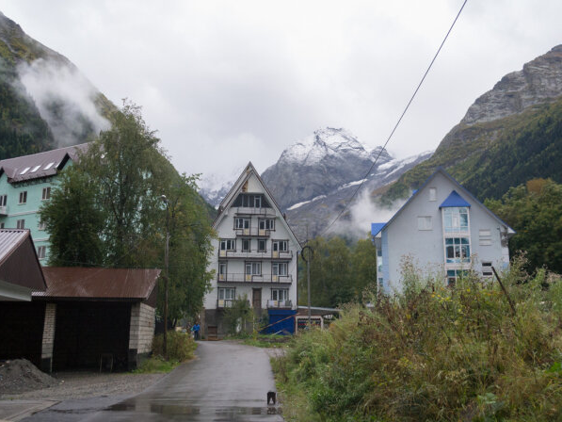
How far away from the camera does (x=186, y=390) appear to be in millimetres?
14398

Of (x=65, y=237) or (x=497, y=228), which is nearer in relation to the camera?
(x=65, y=237)

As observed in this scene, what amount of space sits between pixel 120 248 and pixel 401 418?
23884 mm

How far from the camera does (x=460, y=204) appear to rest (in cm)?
3998

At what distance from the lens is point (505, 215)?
49774 millimetres

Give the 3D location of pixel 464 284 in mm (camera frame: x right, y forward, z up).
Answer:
(3342, 9240, -1346)

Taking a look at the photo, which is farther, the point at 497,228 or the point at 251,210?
the point at 251,210

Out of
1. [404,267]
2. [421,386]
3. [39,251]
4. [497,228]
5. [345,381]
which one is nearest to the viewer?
[421,386]

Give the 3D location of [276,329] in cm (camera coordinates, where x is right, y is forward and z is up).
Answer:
(-45, 4974, -1149)

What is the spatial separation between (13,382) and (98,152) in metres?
18.1

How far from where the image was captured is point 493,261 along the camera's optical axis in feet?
132

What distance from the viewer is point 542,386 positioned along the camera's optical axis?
5682 mm

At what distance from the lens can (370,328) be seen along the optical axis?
992 centimetres

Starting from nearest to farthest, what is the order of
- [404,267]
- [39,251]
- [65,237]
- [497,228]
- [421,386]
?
[421,386], [404,267], [65,237], [497,228], [39,251]

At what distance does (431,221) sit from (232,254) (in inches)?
811

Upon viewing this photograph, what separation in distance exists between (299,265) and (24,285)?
6224 cm

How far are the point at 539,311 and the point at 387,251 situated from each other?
3336 centimetres

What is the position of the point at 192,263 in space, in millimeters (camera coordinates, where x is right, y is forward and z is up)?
(-5138, 29856, -3039)

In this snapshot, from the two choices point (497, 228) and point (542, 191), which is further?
point (542, 191)

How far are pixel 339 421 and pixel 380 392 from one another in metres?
0.94

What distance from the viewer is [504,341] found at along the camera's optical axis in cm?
698

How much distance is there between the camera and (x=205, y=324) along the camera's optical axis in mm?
51366

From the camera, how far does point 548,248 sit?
42727 millimetres
